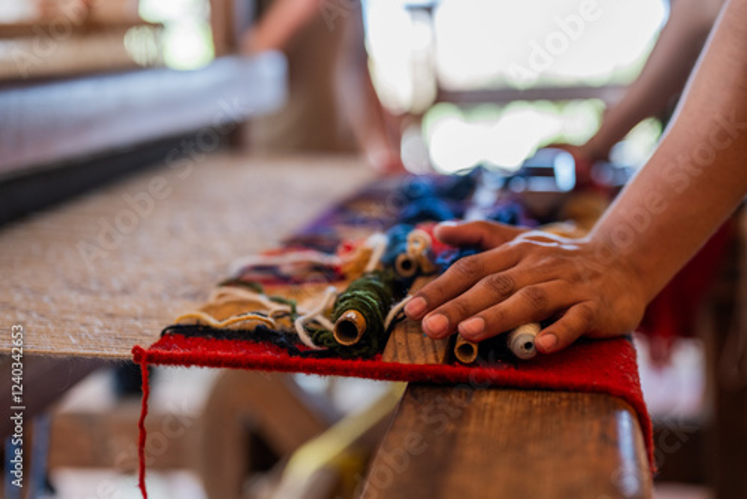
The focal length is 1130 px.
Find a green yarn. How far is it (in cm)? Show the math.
Location: (369, 307)
Opposite edges: (339, 354), (389, 271)
Apparent size = √((389 - 339)² + (354 - 271)²) = 97 px
Actual size ≈ 7.0 cm
Depth = focal length · actual size / apparent size = 1130 · 7.0 / 97 = 81.5 cm
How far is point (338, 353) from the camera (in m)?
0.786
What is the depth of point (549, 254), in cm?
83.8
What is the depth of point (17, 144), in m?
1.096
